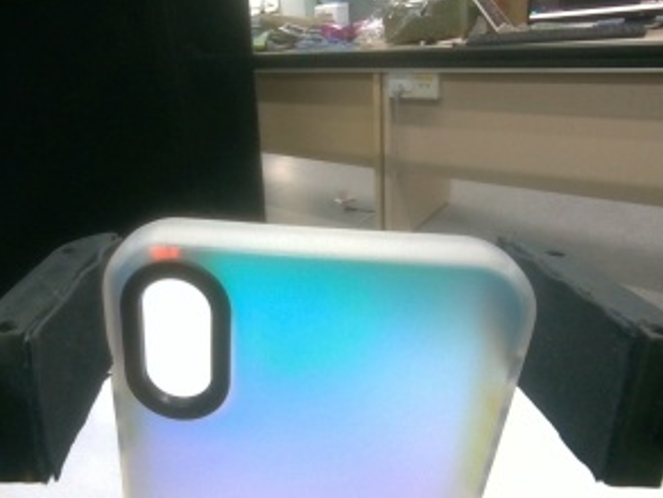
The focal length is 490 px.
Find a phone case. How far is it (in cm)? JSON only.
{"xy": [365, 342], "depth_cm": 7.4}
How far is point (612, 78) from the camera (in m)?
1.253
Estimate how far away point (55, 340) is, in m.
0.069
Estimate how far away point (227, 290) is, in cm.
7.2
